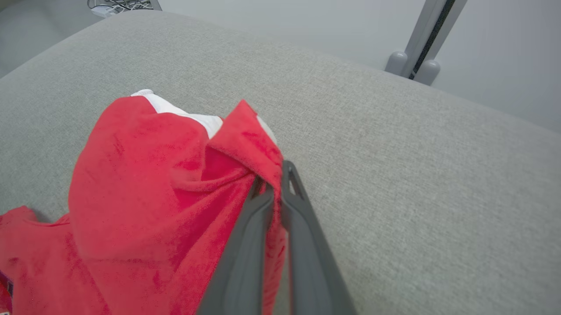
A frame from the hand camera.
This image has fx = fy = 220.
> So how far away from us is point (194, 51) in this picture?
approx. 31.9 centimeters
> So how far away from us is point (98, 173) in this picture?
approx. 15.8 centimeters
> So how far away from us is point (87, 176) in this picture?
approx. 15.5 centimeters
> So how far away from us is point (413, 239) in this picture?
approx. 15.1 centimeters
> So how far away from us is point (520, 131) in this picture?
approx. 21.4 centimeters
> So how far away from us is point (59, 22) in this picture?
approx. 137.6 centimeters
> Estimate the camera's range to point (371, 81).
approx. 26.9 centimeters
